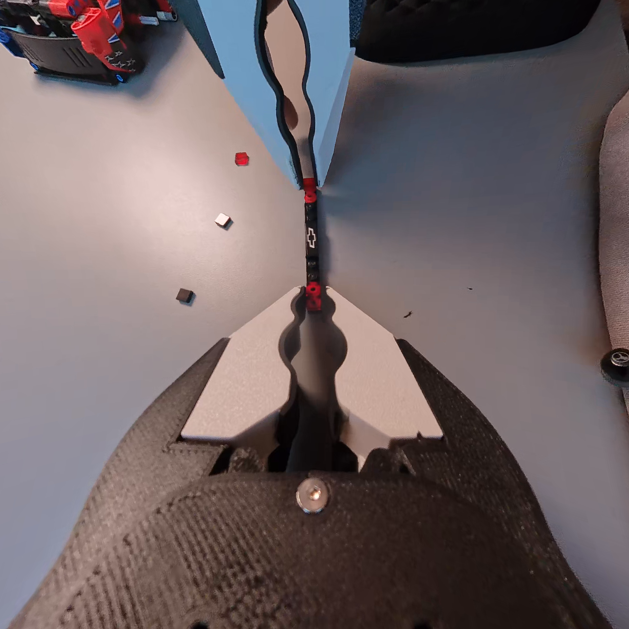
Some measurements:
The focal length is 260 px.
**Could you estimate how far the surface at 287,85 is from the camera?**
Estimated at 210 mm.

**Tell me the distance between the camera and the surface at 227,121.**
Roughly 205 mm.

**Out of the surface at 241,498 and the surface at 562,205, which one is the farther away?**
The surface at 562,205, by depth.

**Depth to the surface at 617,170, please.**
Somewhere near 141 mm.

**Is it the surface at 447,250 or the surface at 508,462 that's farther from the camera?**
My answer is the surface at 447,250.

